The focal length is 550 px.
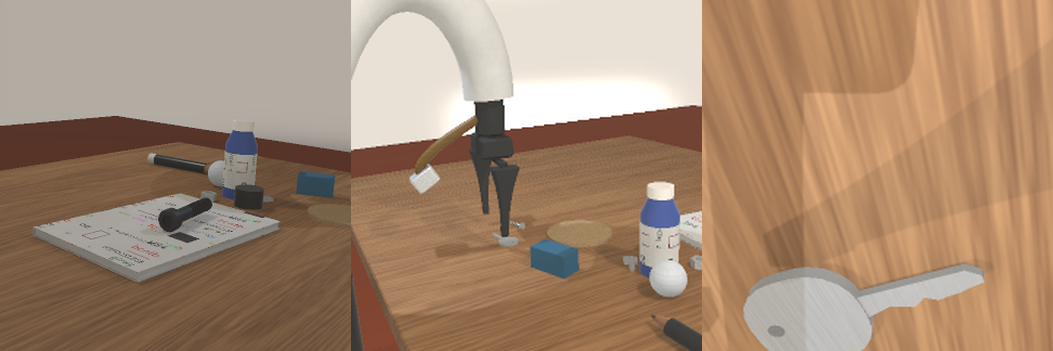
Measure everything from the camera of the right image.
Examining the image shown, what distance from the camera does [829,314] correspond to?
0.416ft

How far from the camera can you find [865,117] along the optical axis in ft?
0.332

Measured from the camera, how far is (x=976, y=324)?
5.06 inches

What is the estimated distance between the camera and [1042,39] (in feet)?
0.292

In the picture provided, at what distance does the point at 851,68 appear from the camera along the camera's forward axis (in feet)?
0.316

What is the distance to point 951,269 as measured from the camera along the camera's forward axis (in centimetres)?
11.8
